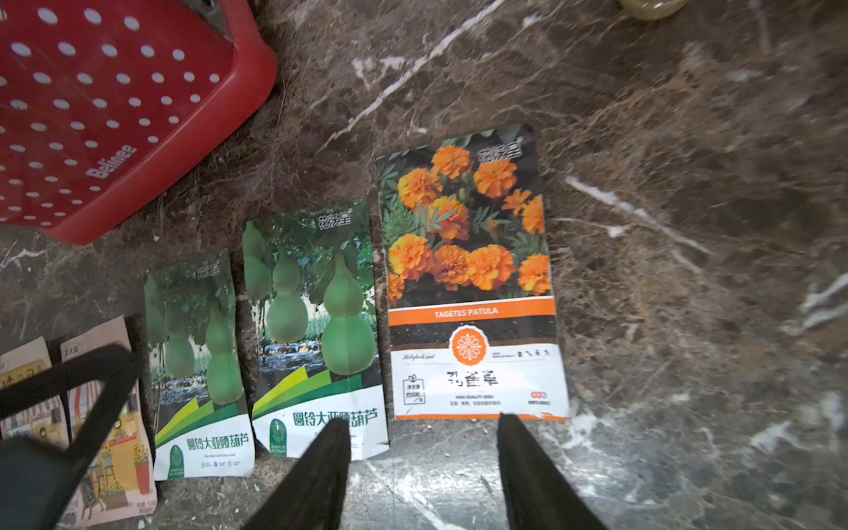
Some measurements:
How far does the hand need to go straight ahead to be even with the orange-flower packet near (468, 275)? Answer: 4.4 inches.
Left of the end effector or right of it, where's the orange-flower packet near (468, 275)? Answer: Right.
